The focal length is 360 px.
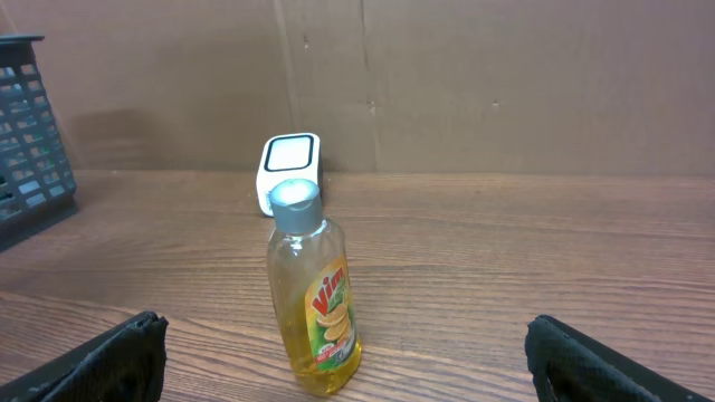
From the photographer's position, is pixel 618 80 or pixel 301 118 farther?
pixel 301 118

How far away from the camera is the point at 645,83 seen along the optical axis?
478 mm

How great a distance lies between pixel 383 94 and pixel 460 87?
0.119m

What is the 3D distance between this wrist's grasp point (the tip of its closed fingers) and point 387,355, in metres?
0.227

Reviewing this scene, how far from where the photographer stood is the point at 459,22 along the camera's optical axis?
506 mm

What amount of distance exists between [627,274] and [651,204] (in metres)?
0.168

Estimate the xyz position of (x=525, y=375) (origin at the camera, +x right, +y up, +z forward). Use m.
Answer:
(0.128, -0.132, 0.269)

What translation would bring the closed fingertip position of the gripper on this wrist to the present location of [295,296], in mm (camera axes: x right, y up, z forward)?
(-37, -26, 134)

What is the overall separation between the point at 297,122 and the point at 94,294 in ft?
1.296

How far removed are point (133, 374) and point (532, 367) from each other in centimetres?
9.7

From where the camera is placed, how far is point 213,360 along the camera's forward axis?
313 mm

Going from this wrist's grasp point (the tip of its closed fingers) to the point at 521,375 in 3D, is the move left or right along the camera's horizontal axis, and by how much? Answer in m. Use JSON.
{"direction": "right", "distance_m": 0.125}

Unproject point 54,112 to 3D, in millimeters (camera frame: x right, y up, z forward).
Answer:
(-676, 197, 808)

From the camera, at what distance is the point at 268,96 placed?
64.2cm

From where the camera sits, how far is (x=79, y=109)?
2.572ft

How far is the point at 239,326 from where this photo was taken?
0.346 m

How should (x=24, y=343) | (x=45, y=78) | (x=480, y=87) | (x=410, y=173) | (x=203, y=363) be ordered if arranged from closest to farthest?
(x=203, y=363)
(x=24, y=343)
(x=480, y=87)
(x=410, y=173)
(x=45, y=78)

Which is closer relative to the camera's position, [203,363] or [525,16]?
[203,363]

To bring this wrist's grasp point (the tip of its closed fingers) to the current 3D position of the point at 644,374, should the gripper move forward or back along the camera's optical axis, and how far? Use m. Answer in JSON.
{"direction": "back", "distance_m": 0.030}

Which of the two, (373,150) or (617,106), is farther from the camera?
(373,150)

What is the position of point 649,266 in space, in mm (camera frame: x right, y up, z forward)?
(295, -67, 358)

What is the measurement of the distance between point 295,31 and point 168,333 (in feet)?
1.527

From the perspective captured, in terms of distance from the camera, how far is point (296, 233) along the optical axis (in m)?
0.219

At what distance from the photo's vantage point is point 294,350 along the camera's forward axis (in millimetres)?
254

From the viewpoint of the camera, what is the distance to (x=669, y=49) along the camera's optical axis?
1.493 feet

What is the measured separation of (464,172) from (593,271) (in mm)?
278

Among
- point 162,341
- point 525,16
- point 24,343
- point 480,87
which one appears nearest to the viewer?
point 162,341
